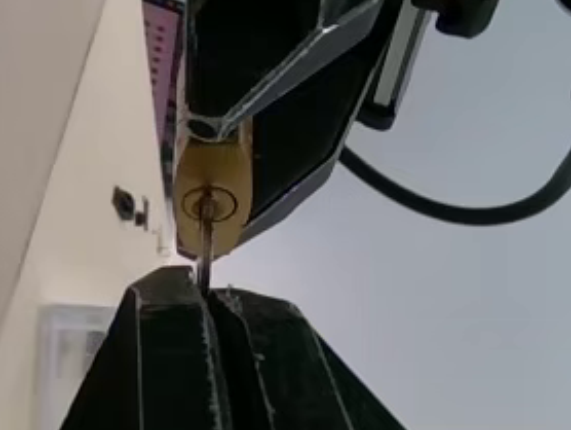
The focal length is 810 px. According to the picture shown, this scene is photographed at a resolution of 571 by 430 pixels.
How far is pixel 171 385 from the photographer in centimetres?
6.6

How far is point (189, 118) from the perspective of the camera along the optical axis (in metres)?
0.102

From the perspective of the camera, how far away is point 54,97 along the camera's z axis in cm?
45.1

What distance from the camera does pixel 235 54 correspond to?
0.329ft

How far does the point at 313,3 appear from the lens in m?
0.100

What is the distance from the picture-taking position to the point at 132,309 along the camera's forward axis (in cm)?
7.7

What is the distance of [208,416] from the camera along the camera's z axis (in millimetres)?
64

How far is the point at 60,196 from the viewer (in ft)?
1.496
